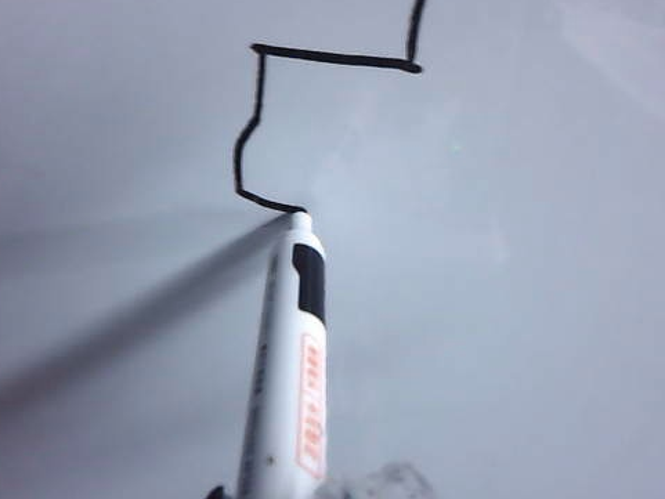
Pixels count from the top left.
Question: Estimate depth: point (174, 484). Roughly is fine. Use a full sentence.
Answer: The range from the camera to point (174, 484) is 24 cm.

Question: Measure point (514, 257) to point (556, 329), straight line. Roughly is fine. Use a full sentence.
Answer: A straight line from point (514, 257) to point (556, 329) would be 3 cm long.

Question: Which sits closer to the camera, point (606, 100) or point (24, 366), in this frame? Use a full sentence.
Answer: Between point (606, 100) and point (24, 366), the one closer to the camera is point (606, 100).

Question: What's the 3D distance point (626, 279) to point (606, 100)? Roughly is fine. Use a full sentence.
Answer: A straight line from point (626, 279) to point (606, 100) would be 6 cm long.

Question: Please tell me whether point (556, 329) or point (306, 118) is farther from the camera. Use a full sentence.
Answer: Checking point (556, 329) against point (306, 118), the farther from the camera turns out to be point (556, 329).

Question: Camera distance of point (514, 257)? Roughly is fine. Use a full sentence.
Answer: Point (514, 257) has a depth from the camera of 20 cm.

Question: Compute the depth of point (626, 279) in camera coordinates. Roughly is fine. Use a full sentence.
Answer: From the lens, point (626, 279) is about 20 cm away.

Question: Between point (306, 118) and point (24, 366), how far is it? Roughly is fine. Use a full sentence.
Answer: The direct distance between point (24, 366) and point (306, 118) works out to 13 cm.

